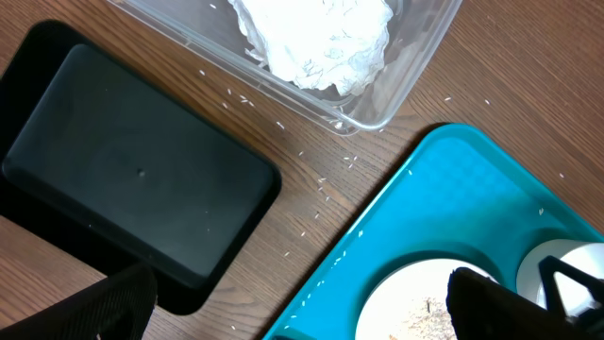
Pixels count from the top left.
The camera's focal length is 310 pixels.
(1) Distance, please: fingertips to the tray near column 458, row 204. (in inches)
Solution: around 12.4 inches
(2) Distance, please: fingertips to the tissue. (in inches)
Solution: around 10.4 inches
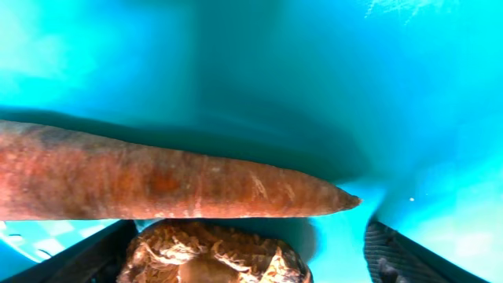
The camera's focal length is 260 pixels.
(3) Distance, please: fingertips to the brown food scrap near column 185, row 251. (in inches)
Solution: around 1.1 inches
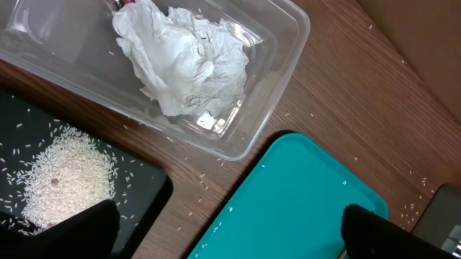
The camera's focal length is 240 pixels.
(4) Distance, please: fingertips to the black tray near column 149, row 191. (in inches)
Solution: around 11.2 inches
